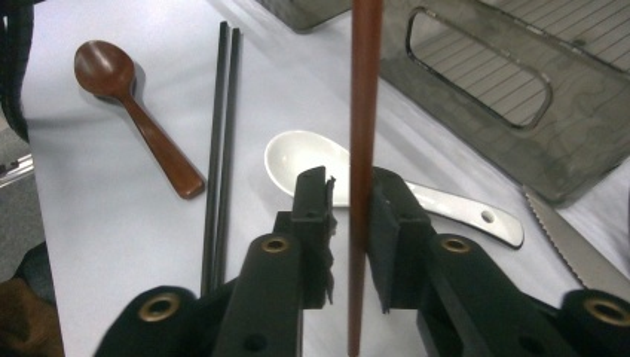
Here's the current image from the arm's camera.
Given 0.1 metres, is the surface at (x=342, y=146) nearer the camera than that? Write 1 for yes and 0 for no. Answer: 0
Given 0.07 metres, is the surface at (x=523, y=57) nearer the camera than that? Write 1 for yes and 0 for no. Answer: 0
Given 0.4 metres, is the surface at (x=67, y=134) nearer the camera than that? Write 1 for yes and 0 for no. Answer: 1
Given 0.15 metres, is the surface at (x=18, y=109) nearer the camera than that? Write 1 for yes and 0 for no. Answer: 0
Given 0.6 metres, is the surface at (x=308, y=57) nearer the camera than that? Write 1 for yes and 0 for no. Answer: 1
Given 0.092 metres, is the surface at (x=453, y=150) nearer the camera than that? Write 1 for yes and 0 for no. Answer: 0
